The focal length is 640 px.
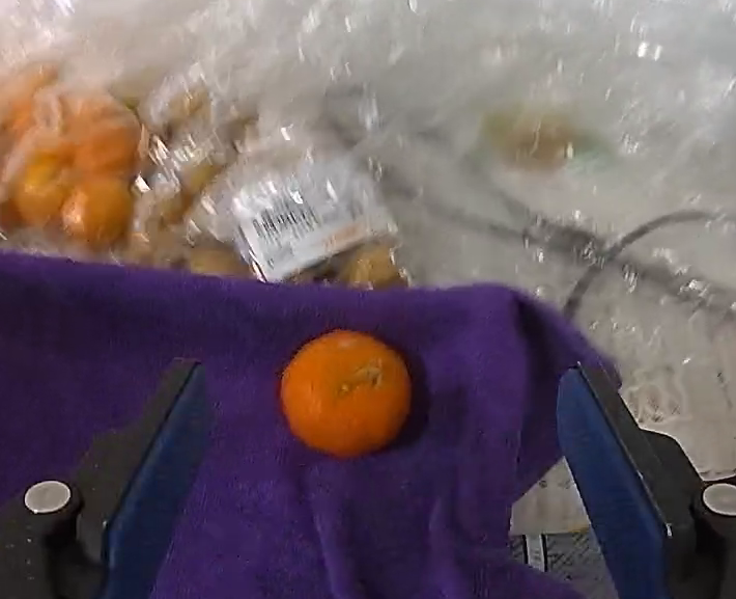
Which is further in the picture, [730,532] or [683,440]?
[683,440]

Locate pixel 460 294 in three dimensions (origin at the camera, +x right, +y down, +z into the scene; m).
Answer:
(0.030, -0.001, 0.208)

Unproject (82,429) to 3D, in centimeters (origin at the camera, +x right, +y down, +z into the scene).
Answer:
(-10.3, 5.0, 21.4)

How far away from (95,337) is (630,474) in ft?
0.662

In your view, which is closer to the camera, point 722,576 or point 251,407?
point 722,576

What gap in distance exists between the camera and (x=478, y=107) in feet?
0.801

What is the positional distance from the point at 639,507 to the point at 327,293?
147mm

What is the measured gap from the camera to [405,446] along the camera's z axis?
20.8 centimetres

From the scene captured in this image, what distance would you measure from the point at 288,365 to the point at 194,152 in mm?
99

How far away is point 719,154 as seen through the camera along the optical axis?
24.1 centimetres

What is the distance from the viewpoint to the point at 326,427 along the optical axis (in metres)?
0.197

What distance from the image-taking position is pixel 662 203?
253 millimetres

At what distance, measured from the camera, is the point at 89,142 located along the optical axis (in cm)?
26.6

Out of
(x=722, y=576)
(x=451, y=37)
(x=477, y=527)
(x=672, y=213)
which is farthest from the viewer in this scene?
(x=672, y=213)

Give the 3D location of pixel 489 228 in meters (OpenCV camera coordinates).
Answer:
(0.048, -0.027, 0.249)

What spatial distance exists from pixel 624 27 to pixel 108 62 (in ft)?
0.743

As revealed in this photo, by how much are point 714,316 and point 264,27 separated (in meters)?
0.224

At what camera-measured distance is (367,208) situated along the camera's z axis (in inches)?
9.16

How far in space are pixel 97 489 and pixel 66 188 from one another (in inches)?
8.49

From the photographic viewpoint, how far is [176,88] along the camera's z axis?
26.6cm

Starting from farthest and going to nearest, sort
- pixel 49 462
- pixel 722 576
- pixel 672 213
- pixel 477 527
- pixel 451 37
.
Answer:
pixel 672 213 > pixel 451 37 > pixel 49 462 > pixel 477 527 > pixel 722 576

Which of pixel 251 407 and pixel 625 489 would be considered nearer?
pixel 625 489

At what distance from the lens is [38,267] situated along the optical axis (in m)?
0.218
